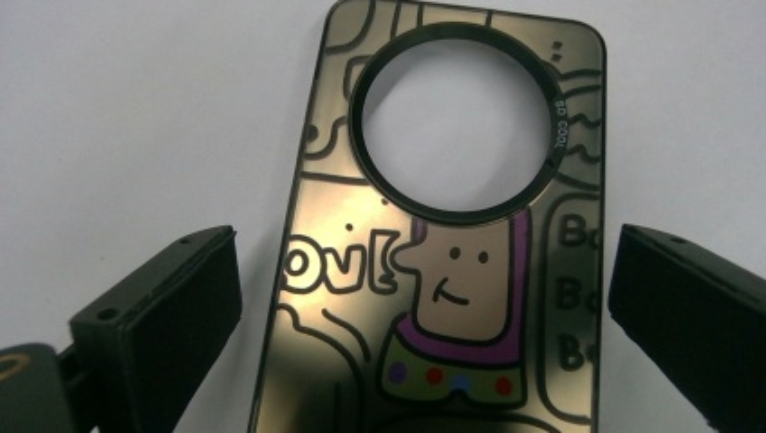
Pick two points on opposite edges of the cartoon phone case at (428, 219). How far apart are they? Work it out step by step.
True size: about 7.9 cm
Edges: (287, 215), (603, 225)
Apparent size = sqrt((603 - 287)^2 + (225 - 215)^2) = 316 px
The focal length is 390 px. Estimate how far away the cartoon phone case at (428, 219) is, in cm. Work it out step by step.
Depth = focal length * true size / apparent size = 390 * 7.9 / 316 = 9.8 cm
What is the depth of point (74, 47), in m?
0.120
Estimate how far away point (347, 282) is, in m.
0.095
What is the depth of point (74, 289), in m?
0.106
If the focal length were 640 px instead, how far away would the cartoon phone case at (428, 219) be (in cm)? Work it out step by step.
Depth = focal length * true size / apparent size = 640 * 7.9 / 316 = 16.0 cm
